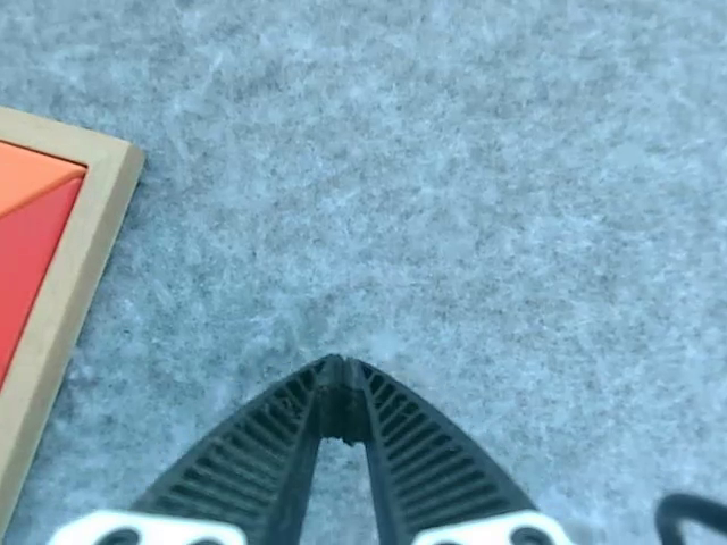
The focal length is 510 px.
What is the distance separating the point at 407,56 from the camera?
0.478 feet

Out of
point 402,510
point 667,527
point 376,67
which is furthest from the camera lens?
point 376,67

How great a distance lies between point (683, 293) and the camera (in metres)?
0.128

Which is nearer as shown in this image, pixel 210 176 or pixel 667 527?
pixel 667 527

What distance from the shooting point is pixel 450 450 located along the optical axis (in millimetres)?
90

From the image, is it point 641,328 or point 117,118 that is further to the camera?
point 117,118

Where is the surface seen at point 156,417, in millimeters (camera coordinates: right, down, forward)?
(-59, 39, 138)

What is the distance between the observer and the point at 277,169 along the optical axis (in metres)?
0.145

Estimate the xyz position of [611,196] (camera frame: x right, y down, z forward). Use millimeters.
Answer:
(61, -20, 134)

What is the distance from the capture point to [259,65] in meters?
0.151

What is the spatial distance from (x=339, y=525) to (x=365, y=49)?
12.9cm

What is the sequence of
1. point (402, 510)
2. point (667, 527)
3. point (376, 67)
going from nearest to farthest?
point (402, 510), point (667, 527), point (376, 67)

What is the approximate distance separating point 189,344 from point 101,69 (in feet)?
0.294

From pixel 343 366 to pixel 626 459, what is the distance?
0.235 ft

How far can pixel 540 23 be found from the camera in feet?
0.469

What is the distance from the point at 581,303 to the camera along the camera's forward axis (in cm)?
13.1

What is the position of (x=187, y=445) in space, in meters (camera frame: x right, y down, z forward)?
(-0.050, 0.046, 0.136)

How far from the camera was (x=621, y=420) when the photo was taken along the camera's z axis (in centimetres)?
12.5

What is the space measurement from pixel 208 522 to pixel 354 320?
0.067m

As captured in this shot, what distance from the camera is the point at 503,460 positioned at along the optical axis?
127 millimetres

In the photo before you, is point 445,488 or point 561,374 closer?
point 445,488

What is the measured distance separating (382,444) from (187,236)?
3.39 inches

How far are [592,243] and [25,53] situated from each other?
0.590 feet
